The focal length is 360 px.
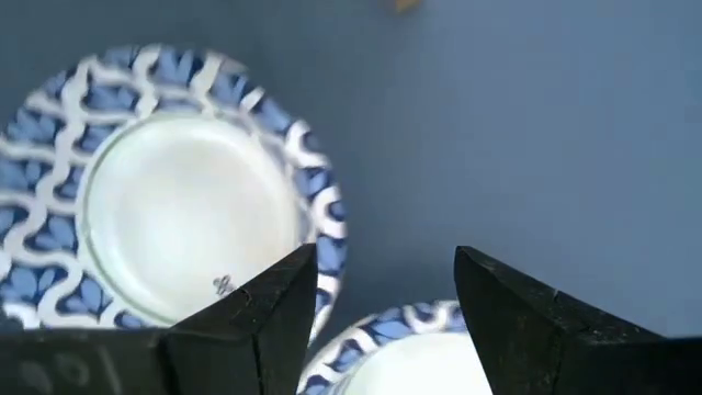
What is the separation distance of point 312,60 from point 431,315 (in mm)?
156

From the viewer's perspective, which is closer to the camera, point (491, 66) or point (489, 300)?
point (489, 300)

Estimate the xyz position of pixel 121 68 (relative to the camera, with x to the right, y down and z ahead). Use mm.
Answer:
(-115, -63, 170)

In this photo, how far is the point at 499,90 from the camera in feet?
0.674

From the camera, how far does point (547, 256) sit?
21.7cm

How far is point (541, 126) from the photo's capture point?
0.207 metres

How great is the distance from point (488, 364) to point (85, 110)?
8.55 inches

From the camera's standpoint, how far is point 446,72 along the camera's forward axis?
0.205 metres

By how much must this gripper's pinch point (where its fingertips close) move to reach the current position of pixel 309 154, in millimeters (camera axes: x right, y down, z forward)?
(-34, -40, 64)

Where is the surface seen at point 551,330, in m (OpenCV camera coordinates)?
(0.033, 0.023, 0.060)

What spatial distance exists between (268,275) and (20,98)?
0.238 metres

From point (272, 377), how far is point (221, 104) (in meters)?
0.151

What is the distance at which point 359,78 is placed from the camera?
0.207 metres

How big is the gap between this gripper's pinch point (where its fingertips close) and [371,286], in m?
0.118

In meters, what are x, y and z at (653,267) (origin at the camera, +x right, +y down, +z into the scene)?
(0.183, 0.042, 0.216)

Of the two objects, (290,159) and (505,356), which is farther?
(290,159)

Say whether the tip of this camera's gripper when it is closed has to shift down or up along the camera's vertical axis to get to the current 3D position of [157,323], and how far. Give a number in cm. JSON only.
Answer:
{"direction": "down", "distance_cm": 5.7}

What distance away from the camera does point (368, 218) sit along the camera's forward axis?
217 mm

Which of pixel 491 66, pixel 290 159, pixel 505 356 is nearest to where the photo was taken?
pixel 505 356

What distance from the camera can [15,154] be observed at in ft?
0.589

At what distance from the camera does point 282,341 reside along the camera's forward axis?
7.3cm

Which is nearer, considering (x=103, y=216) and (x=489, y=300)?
(x=489, y=300)

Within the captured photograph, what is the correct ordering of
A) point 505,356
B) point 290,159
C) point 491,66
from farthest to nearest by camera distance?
point 491,66
point 290,159
point 505,356

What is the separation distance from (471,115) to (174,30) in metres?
0.181

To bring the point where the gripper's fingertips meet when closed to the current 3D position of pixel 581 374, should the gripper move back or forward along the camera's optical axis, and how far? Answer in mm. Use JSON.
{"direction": "back", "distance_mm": 55}

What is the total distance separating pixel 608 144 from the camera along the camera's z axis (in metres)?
0.207

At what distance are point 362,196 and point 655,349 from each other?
17.7cm
